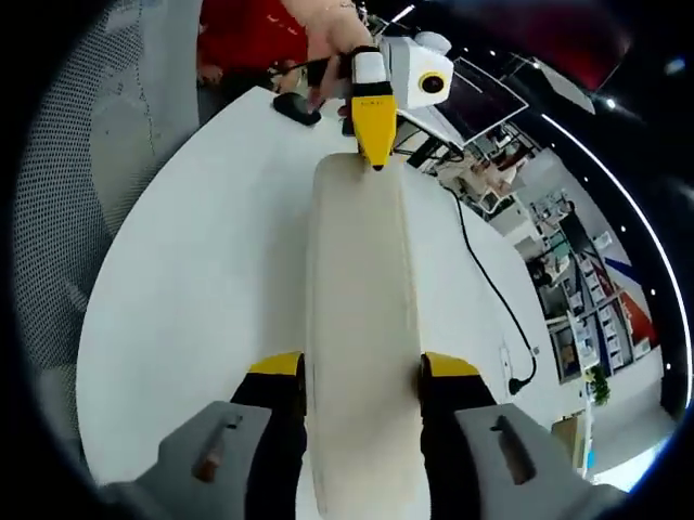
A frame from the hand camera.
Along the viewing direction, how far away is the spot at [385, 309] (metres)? 0.112 metres from the camera.
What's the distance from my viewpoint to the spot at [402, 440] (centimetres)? About 8.5 centimetres.
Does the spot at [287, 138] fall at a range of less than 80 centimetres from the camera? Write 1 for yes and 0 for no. 1
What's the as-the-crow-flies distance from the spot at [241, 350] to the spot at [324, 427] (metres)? About 0.096 metres.
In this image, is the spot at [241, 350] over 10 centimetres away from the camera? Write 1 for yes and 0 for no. 1
